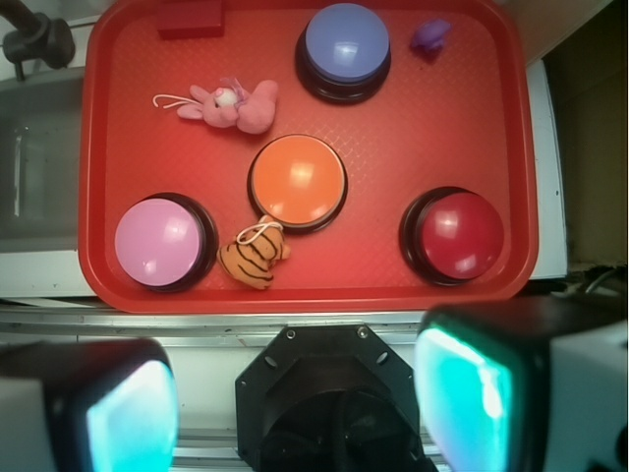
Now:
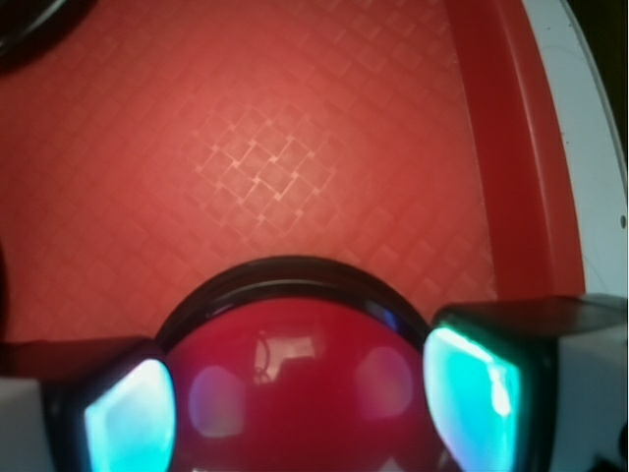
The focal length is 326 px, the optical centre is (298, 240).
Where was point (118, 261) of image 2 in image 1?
[389, 182]
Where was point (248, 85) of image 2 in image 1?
[437, 127]
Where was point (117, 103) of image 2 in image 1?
[391, 128]
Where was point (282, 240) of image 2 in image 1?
[445, 181]
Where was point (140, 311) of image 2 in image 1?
[395, 200]
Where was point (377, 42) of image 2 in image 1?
[481, 117]
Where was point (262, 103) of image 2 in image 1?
[441, 134]
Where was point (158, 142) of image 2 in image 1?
[406, 143]
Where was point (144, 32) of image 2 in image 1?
[401, 103]
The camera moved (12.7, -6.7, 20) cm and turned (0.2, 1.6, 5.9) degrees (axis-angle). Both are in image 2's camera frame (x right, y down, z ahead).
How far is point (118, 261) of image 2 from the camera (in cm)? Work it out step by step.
Match in image 1: (389, 182)
Lens distortion: small
Without the rotation = (389, 182) rotated by (-0.2, -1.6, -5.9) degrees = (373, 175)
Disparity in x = 373 - 118 = 255 px
Pixels from centre = 373 - 298 = 75 px
Depth = (focal length · move right - pixels from centre · move ahead) / disparity = (326 · 12.7 - 75 · 20) / 255 = (4140.2 - 1500) / 255 = 2640.2 / 255 = 10.4 cm
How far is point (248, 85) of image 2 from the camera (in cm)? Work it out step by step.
Match in image 1: (437, 127)
Lens distortion: small
Without the rotation = (437, 127) rotated by (-0.2, -1.6, -5.9) degrees = (414, 116)
Disparity in x = 414 - 248 = 166 px
Pixels from centre = 414 - 298 = 116 px
Depth = (focal length · move right - pixels from centre · move ahead) / disparity = (326 · 12.7 - 116 · 20) / 166 = (4140.2 - 2320) / 166 = 1820.2 / 166 = 11.0 cm
